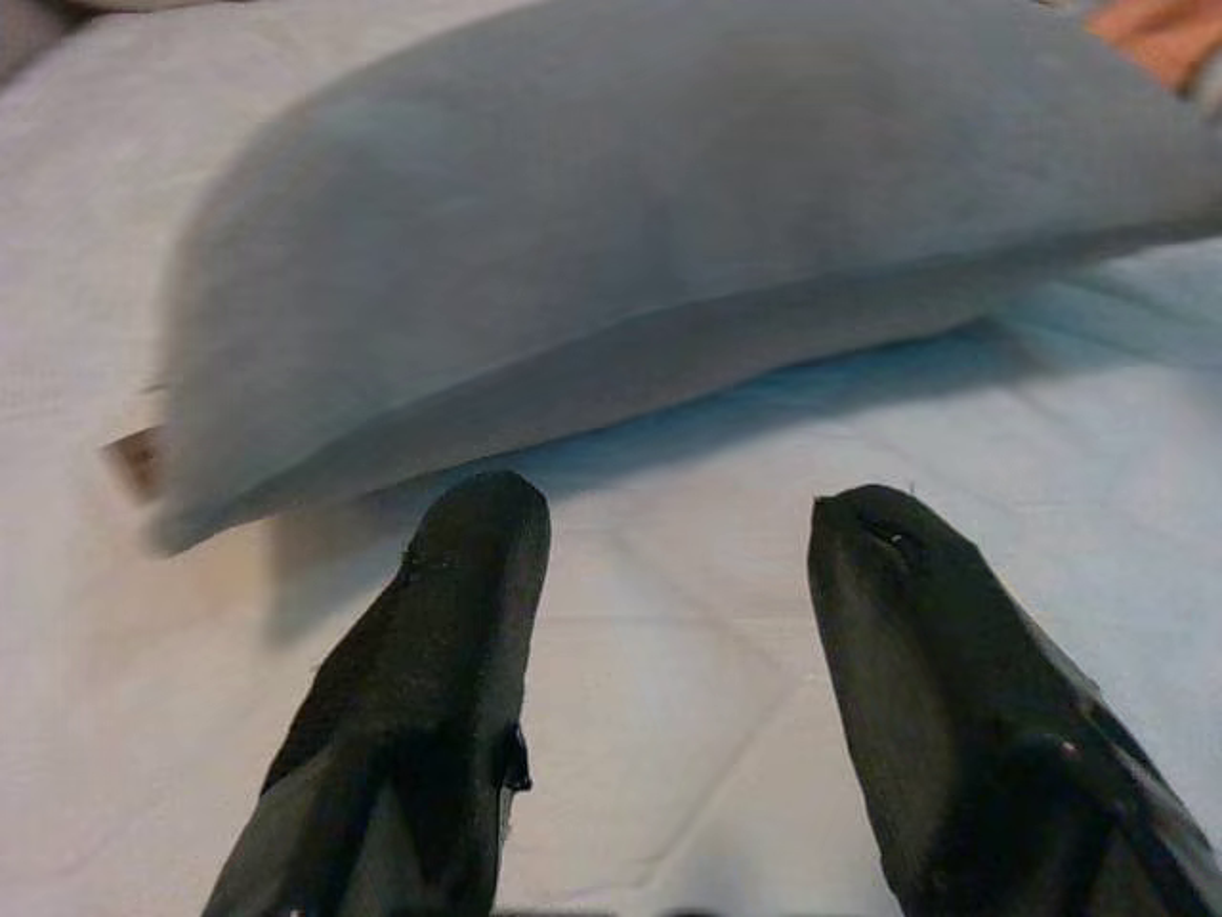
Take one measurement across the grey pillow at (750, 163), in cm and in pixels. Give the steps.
True size ≈ 37.2 cm
Edges: (163, 333), (1118, 57)
Size in the image = √((1118 − 163)² + (333 − 57)²) = 994 px
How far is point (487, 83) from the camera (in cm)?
26.7
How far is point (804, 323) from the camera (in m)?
0.31
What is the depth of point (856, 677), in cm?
8.5
